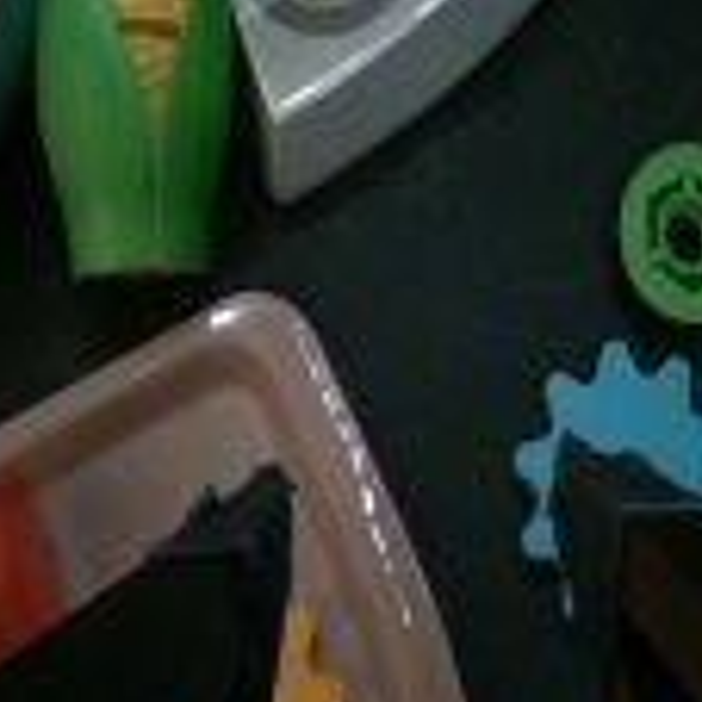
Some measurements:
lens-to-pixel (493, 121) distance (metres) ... 0.240
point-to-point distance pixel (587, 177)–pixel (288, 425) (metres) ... 0.085
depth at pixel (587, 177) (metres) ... 0.235
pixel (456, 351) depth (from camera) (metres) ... 0.229
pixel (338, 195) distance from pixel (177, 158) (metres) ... 0.045
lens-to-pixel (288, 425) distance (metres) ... 0.222
